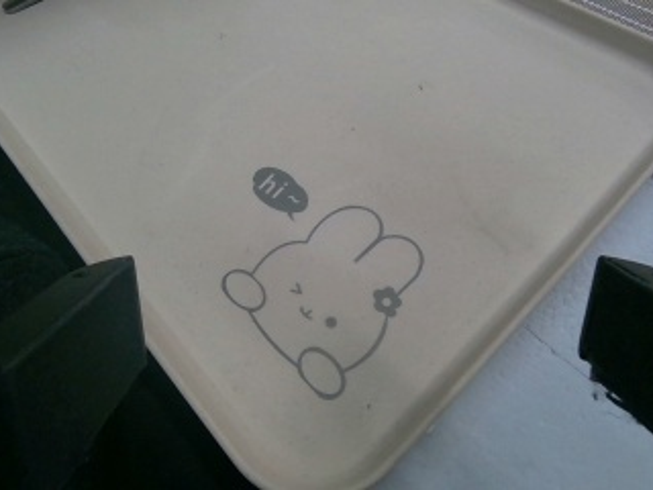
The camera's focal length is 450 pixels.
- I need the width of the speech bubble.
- 0.018 m
